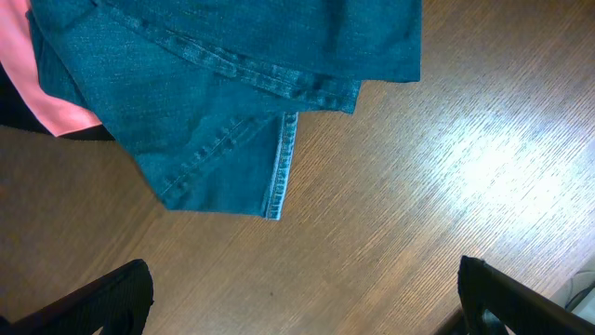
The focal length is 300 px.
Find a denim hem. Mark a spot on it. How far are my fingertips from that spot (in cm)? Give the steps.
Where the fingertips would meet: pixel (294, 277), depth ~ 9.5 cm
Denim hem: pixel (280, 180), depth ~ 28.6 cm
Ahead = object depth - fingertip depth = 28.6 - 9.5 = 19.1 cm
Right of the fingertips ~ -1.3 cm
Down from the fingertips ~ -2.1 cm
Total distance = sqrt(ahead**2 + right**2 + down**2) = sqrt(19.1**2 + (-1.3)**2 + (-2.1)**2) = 19.3 cm
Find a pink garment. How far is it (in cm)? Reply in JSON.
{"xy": [60, 115], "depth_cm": 23.5}
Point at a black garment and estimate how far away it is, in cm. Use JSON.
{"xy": [17, 117], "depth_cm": 23.8}
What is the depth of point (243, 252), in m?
0.31
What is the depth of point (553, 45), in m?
0.27
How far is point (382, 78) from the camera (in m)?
0.25
